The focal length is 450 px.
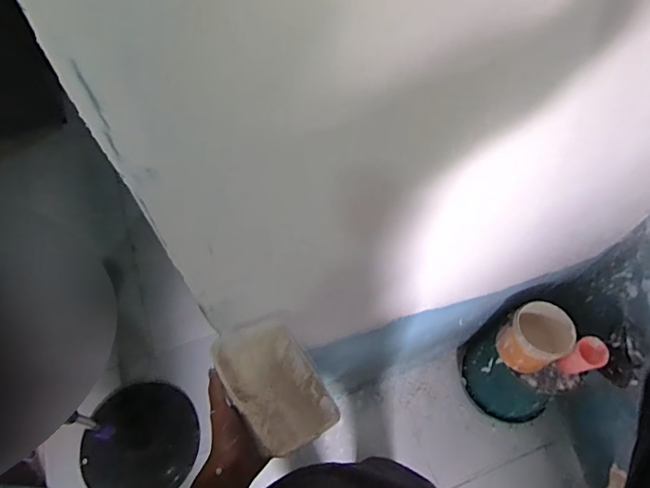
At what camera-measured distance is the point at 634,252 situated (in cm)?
123.5

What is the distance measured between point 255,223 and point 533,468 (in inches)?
57.36

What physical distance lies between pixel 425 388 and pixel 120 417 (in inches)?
43.07

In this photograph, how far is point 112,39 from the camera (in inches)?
11.45

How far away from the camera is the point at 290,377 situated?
25.83 inches

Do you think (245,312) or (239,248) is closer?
(239,248)

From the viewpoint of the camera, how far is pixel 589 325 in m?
1.403

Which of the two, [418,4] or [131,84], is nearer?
[131,84]

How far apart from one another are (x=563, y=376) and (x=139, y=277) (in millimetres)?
1527

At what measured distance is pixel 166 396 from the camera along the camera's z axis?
1634 millimetres

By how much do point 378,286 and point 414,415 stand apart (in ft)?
3.115

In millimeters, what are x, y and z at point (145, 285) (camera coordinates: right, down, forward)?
(-718, 166, 1803)

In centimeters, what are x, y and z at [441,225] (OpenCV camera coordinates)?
(19.2, -3.0, 74.3)

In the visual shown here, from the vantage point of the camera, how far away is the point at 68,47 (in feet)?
0.922

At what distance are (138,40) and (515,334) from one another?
118.7 centimetres

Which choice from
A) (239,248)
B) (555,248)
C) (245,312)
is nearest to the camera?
(239,248)

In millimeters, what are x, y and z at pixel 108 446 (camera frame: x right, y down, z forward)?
(-746, 695, 1549)

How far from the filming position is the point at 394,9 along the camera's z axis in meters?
0.359

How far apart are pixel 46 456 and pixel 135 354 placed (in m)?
0.435

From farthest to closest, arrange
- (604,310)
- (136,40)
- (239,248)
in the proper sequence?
(604,310) > (239,248) > (136,40)

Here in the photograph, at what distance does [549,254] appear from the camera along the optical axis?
1157mm

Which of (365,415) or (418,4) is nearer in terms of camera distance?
(418,4)

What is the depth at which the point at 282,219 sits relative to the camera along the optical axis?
1.743 feet
